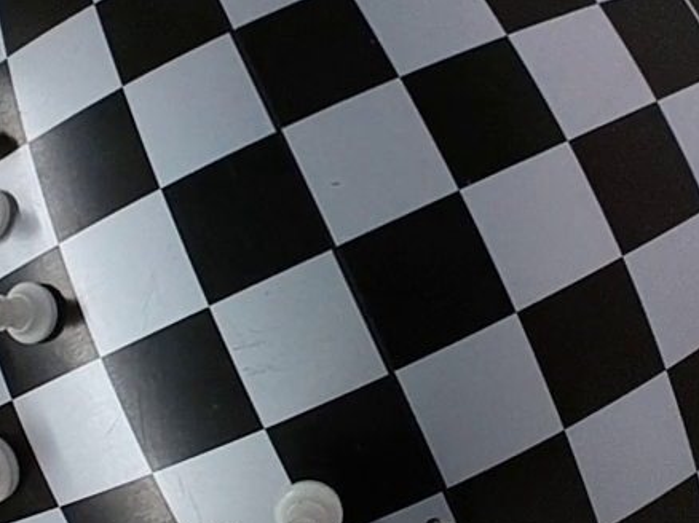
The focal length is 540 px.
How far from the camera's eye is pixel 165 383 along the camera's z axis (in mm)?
123

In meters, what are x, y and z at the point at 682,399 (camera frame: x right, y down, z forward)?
(0.087, 0.035, 0.120)

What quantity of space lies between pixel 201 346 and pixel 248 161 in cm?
4.5

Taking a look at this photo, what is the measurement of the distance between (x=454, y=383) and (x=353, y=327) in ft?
0.088

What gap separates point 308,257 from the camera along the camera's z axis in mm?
125

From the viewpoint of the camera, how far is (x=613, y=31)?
0.129m

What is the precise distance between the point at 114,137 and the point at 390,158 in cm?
7.0

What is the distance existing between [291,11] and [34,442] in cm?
13.2

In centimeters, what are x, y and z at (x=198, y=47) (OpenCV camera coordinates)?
(-3.9, -5.6, 13.0)

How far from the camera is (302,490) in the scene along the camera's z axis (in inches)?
4.66

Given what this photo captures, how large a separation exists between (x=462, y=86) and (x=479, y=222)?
0.112 ft

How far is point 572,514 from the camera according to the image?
0.119m

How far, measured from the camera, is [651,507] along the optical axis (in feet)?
0.387

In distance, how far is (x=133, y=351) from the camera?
12.4cm

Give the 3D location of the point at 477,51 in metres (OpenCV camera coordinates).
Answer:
(0.033, -0.053, 0.129)

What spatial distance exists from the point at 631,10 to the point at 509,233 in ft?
0.254

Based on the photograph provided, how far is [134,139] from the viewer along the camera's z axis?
0.128 meters

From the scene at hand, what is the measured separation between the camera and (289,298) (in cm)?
12.4
